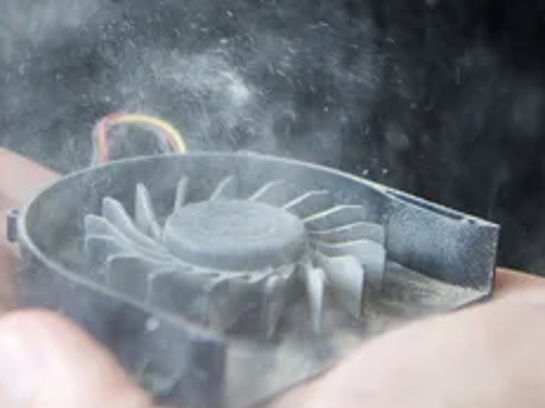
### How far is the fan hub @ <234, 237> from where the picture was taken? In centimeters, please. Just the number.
32.2

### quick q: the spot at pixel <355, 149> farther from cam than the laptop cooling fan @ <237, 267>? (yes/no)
yes

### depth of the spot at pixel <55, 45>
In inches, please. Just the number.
13.8

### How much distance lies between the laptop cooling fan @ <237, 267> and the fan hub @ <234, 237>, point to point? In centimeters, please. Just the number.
0.6

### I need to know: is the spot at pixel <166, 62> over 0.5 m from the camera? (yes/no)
no

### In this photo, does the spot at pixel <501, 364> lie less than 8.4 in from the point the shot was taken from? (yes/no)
no

